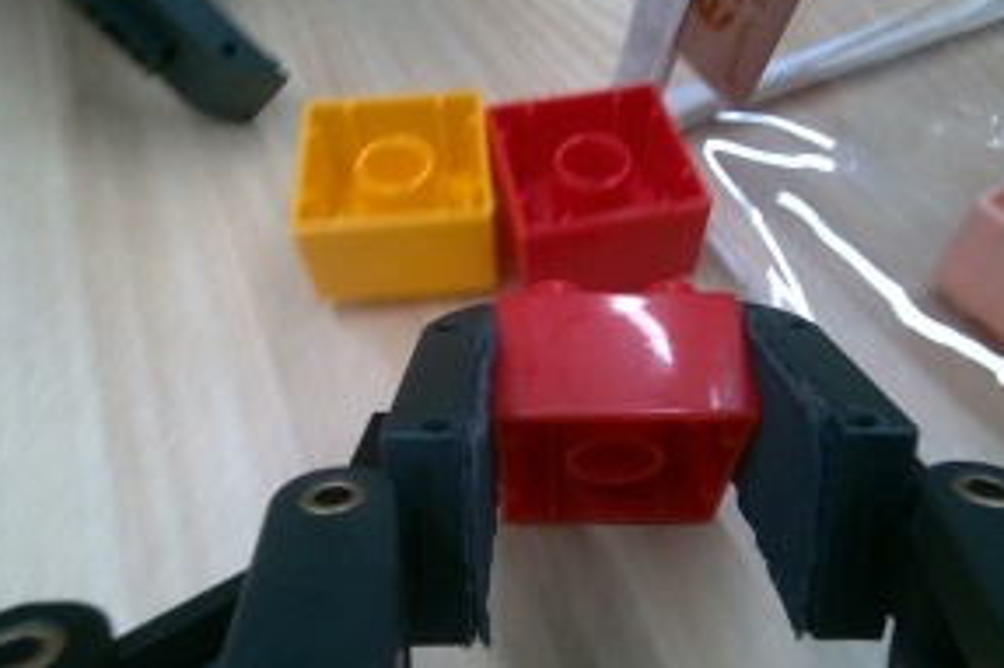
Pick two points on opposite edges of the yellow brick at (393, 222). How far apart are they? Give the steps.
True span: about 3.6 cm
Endpoints: (387, 95), (398, 301)
Apparent span = sqrt((398 - 387)^2 + (301 - 95)^2) = 206 px
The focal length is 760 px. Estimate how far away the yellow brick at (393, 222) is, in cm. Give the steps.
Depth = focal length * true span / apparent span = 760 * 3.6 / 206 = 13.3 cm
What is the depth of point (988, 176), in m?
0.156
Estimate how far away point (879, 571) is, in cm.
7.0
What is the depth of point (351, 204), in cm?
13.3
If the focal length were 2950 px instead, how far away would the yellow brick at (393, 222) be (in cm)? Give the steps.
Depth = focal length * true span / apparent span = 2950 * 3.6 / 206 = 51.6 cm
